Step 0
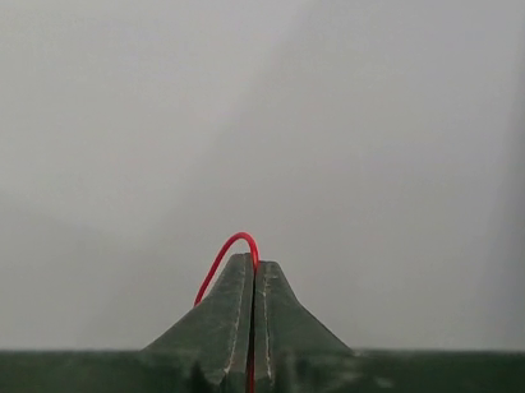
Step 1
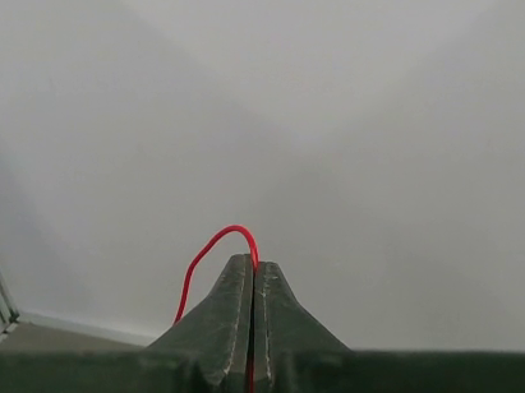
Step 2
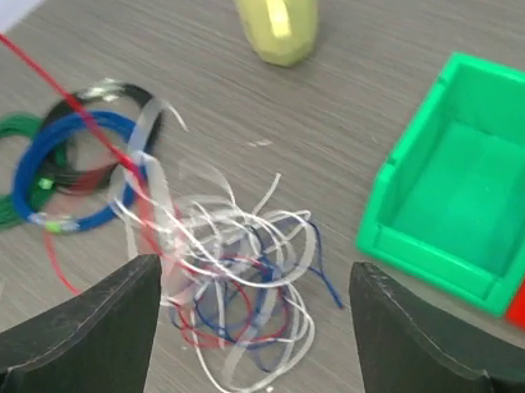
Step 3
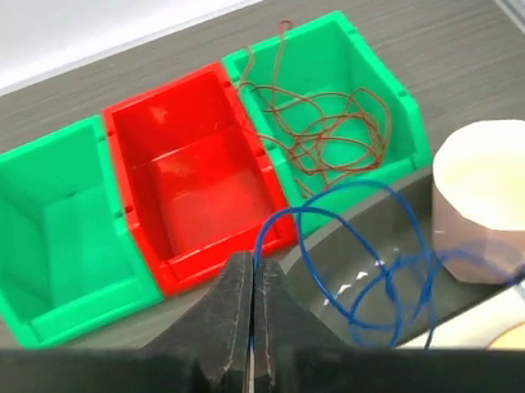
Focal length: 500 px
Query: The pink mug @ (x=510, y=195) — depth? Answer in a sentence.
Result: The distance from the camera to the pink mug @ (x=510, y=195) comes out to 28.8 centimetres.
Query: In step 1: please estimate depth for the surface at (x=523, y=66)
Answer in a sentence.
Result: The surface at (x=523, y=66) has a depth from the camera of 52.7 centimetres.
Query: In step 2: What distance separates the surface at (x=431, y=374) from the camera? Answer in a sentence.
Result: Looking through the camera, the surface at (x=431, y=374) is about 8.0 centimetres away.
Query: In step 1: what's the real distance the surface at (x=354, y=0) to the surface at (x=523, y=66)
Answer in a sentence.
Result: The distance of the surface at (x=354, y=0) from the surface at (x=523, y=66) is about 19.1 centimetres.
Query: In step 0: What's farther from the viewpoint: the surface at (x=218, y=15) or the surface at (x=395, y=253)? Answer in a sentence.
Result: Of the two, the surface at (x=218, y=15) and the surface at (x=395, y=253), the farther is the surface at (x=395, y=253).
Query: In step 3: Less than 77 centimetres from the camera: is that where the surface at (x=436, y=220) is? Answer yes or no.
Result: yes
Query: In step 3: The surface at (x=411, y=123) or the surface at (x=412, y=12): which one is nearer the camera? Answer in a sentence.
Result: Looking at the surface at (x=411, y=123) and the surface at (x=412, y=12), the camera sits closer to the surface at (x=411, y=123).
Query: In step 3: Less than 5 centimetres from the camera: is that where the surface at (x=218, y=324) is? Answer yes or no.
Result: no
